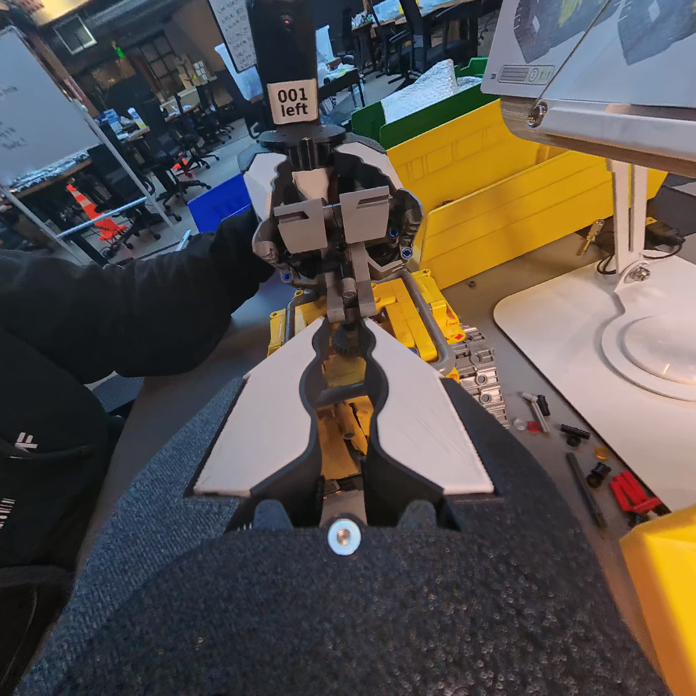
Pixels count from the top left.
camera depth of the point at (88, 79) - 4.425 metres.
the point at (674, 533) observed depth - 0.117 metres.
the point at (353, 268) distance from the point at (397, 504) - 0.112 metres.
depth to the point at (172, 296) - 0.351 metres.
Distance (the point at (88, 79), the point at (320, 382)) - 7.112 metres.
